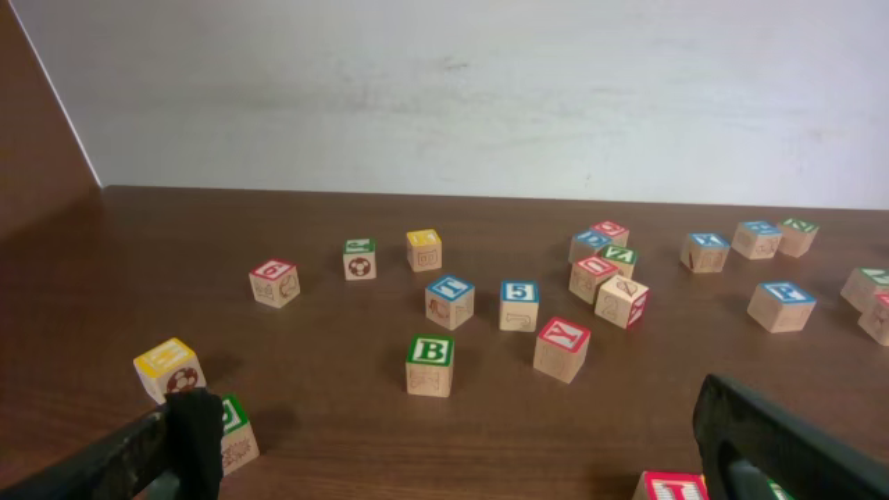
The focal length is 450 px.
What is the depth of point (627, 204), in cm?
60.0
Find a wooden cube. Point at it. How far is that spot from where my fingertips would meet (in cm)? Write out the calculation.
Where the fingertips would meet: pixel (439, 410), depth ≈ 9.5 cm
Wooden cube: pixel (782, 304), depth ≈ 36.3 cm
Ahead = object depth - fingertip depth = 36.3 - 9.5 = 26.8 cm
Right of the fingertips ≈ 27.6 cm
Down from the fingertips ≈ 1.0 cm
Distance = √(ahead² + right² + down²) = √(26.8² + 27.6² + 1.0²) = 38.5 cm
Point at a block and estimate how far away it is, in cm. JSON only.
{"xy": [168, 367], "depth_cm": 29.9}
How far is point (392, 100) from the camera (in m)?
0.569
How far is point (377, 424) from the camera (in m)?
0.297
